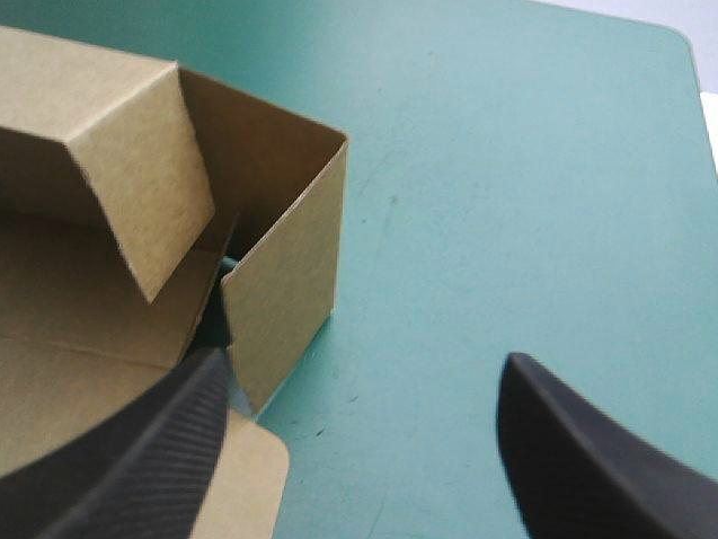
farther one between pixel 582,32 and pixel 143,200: Pixel 582,32
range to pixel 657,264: 49 centimeters
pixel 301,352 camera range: 41 centimeters
